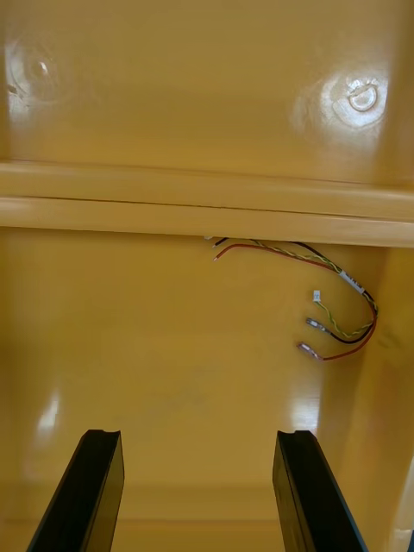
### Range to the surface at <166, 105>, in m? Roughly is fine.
0.22

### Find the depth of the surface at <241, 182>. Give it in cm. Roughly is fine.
17

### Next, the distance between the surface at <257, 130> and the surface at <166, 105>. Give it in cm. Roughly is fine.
6

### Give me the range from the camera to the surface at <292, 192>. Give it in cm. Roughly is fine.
18

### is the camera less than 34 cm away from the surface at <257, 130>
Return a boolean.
true

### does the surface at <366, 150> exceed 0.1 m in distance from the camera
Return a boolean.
true

